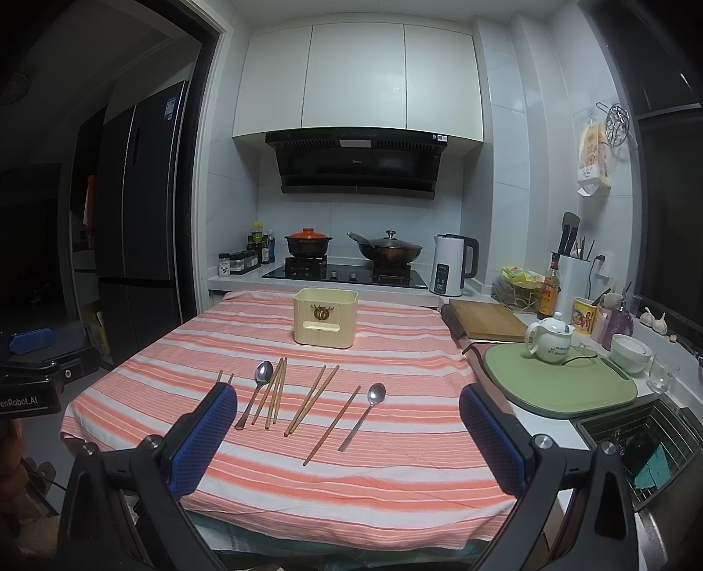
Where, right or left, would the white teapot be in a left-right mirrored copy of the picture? Left
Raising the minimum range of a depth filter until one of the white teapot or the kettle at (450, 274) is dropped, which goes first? The white teapot
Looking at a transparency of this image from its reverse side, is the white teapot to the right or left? Left
